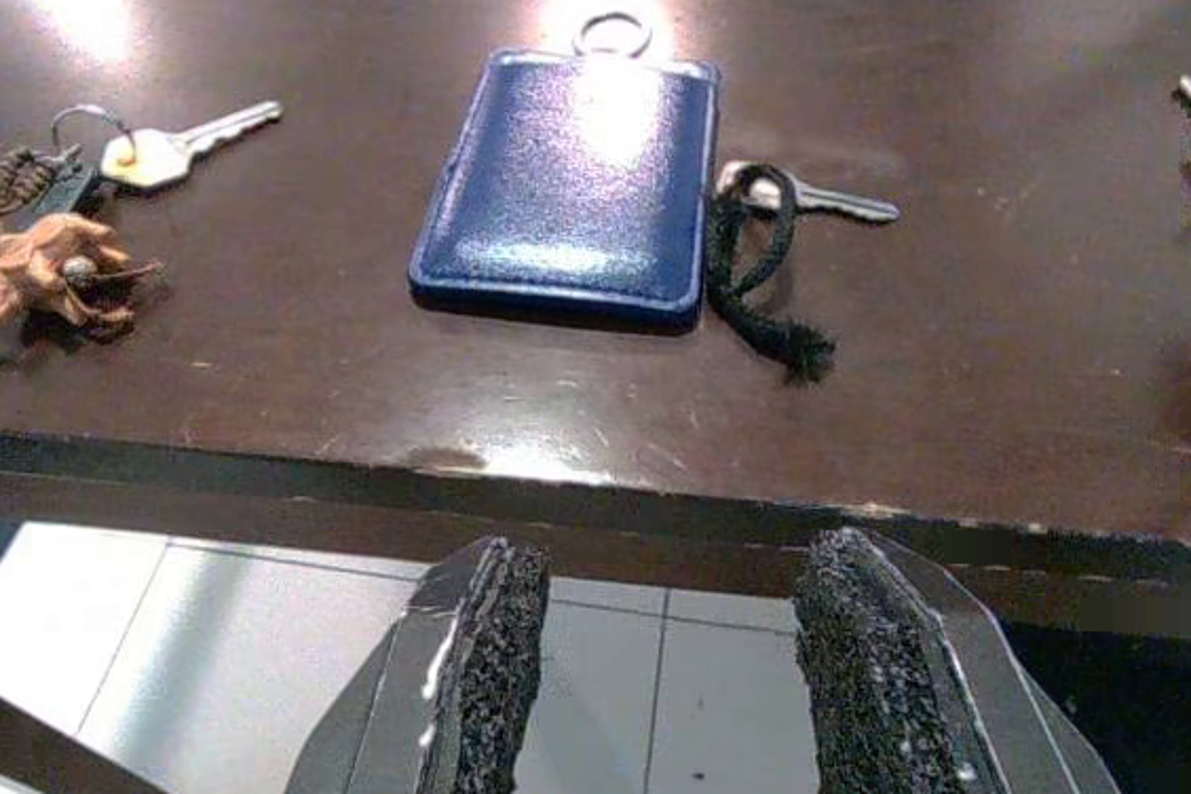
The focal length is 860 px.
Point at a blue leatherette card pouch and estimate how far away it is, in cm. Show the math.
Location: (569, 203)
Opposite edges: (444, 172), (705, 196)
Size in pixels = √((705 - 444)² + (196 - 172)²) = 262 px
Real size ≈ 6.8 cm
Depth = focal length × real size / size in pixels = 860 × 6.8 / 262 = 22.3 cm
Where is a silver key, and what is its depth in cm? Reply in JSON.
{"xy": [161, 157], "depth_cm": 23.3}
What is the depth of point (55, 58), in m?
0.266
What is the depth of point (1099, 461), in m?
0.184
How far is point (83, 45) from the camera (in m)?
0.270
